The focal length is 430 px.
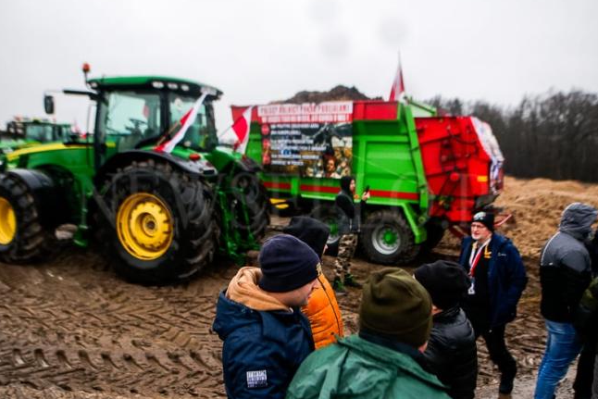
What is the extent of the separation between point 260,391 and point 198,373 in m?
2.30

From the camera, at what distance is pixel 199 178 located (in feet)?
17.1

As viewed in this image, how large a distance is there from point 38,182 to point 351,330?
446 centimetres

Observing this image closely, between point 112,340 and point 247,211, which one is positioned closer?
point 112,340

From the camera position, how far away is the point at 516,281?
296cm

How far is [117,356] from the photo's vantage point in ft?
11.8

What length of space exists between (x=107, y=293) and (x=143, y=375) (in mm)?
1912

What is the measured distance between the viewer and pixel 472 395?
189cm

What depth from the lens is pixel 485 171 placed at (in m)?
6.56

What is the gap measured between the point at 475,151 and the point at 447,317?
5.19 meters

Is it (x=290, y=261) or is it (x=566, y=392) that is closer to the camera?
(x=290, y=261)

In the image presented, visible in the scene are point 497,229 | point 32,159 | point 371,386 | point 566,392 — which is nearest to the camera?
point 371,386

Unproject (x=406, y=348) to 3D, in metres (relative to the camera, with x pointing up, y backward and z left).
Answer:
(-0.44, -1.26, -0.32)

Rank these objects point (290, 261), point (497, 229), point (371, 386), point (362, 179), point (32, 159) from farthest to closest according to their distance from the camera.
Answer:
point (497, 229) → point (362, 179) → point (32, 159) → point (290, 261) → point (371, 386)

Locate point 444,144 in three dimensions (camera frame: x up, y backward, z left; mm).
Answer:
(862, -6727, -2305)

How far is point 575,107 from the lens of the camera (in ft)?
71.7

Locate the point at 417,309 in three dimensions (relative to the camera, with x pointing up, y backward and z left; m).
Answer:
(-0.33, -1.27, -0.36)

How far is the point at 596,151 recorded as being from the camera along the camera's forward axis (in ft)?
65.5

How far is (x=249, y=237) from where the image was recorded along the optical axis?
601 centimetres

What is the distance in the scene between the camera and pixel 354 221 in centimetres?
551

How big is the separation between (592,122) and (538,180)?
206 inches

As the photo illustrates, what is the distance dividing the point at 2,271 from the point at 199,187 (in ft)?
9.36

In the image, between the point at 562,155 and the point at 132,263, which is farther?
the point at 562,155
